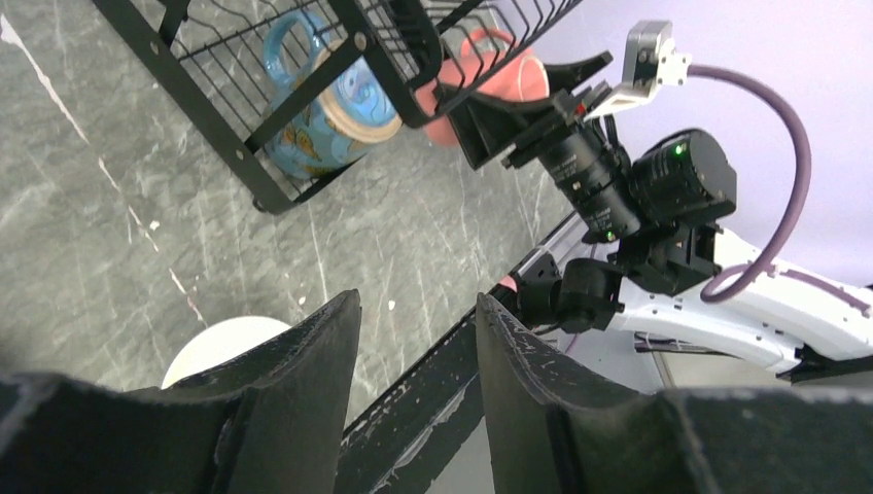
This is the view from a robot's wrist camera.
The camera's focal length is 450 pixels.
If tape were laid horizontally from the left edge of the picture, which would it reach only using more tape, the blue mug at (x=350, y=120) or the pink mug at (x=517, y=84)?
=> the pink mug
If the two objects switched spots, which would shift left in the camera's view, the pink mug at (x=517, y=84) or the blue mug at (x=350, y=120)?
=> the pink mug
